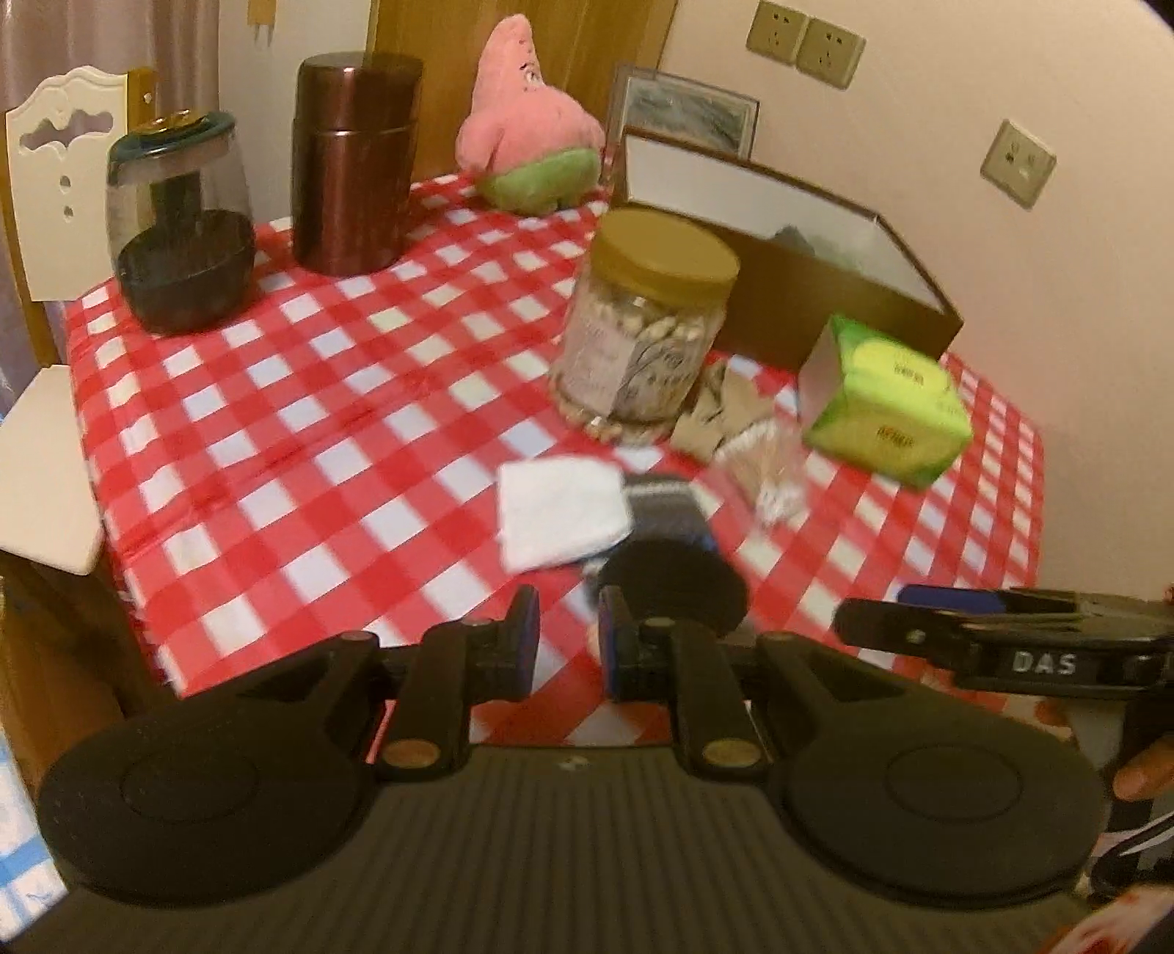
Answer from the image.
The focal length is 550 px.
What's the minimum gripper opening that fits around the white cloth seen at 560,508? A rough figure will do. 0.07m
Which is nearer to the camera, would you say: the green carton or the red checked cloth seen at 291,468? the red checked cloth
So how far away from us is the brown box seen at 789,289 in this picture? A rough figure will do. 0.41m
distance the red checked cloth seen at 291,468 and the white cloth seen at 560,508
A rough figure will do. 0.17m
